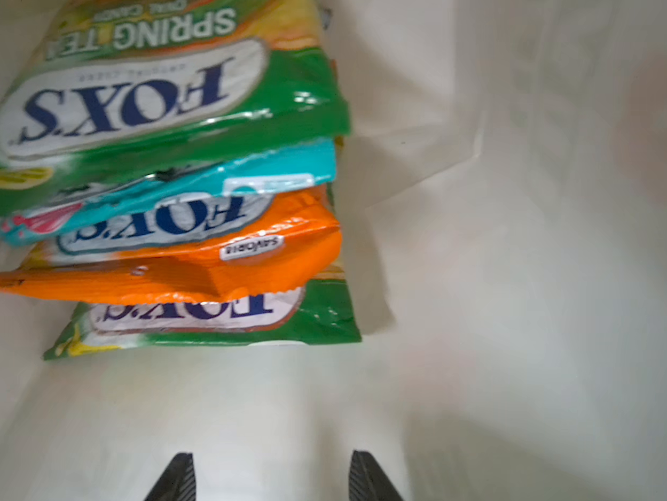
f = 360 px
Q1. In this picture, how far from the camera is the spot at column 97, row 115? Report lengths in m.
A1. 0.120

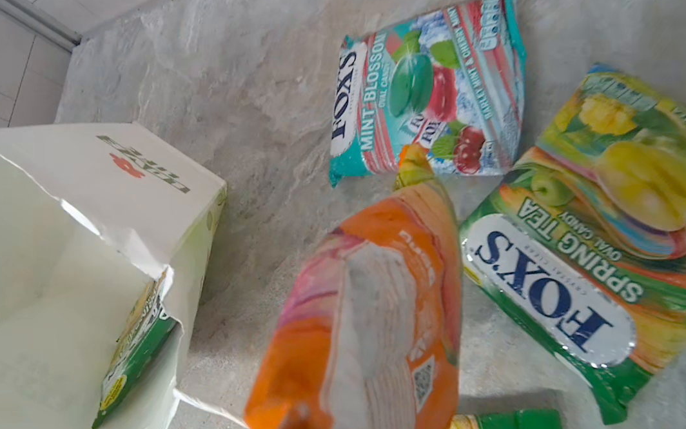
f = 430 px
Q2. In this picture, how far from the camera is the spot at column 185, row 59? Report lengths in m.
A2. 0.546

